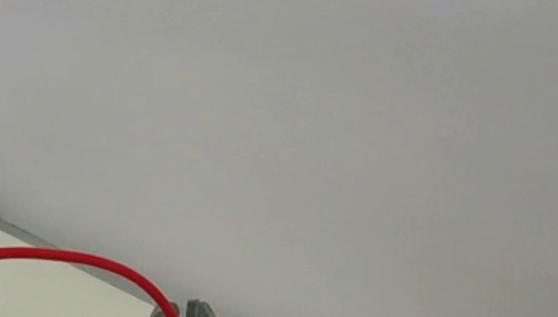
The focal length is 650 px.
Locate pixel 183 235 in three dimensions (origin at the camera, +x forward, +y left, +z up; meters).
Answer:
(0.696, 0.105, -0.084)

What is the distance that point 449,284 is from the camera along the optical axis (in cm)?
52.6

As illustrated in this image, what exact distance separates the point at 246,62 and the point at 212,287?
29.6 cm

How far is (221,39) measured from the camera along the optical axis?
1.727 ft

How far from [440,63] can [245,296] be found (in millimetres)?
355

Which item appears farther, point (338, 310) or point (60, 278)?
point (60, 278)

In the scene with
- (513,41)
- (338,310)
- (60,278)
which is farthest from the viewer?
(60,278)

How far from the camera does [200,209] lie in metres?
0.654

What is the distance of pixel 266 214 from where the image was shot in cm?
60.2

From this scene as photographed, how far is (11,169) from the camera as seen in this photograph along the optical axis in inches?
33.16

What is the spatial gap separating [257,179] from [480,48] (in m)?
0.232

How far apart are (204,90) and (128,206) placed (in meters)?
0.225

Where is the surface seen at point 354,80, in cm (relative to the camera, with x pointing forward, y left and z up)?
(48.0, -5.1, 5.3)

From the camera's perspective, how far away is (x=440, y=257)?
1.695ft

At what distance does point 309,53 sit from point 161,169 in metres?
0.236

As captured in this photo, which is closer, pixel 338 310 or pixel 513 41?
pixel 513 41

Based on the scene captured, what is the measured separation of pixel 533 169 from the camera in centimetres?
44.0

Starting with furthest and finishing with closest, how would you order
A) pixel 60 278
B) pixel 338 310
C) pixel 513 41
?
1. pixel 60 278
2. pixel 338 310
3. pixel 513 41

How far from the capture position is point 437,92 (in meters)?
0.449

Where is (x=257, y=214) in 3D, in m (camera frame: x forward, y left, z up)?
(0.609, 0.022, -0.053)

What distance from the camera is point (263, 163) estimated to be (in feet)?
1.875
